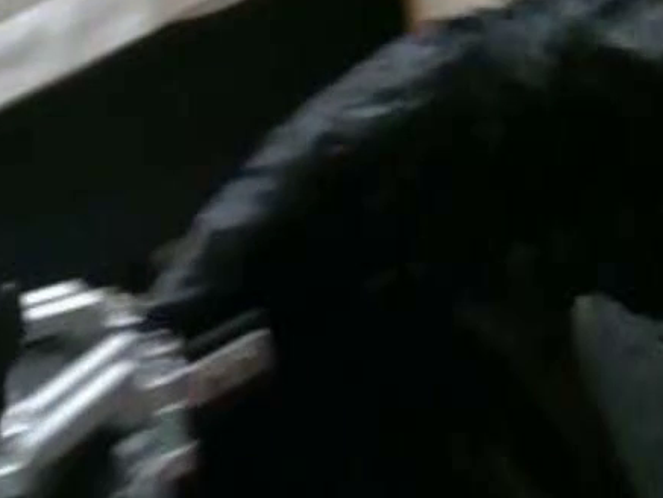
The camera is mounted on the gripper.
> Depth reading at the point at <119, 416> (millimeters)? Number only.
196
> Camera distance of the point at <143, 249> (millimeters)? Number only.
637
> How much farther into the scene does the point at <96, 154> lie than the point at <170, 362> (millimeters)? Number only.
375
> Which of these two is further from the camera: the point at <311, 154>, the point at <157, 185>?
point at <157, 185>
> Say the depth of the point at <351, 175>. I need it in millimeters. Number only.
233
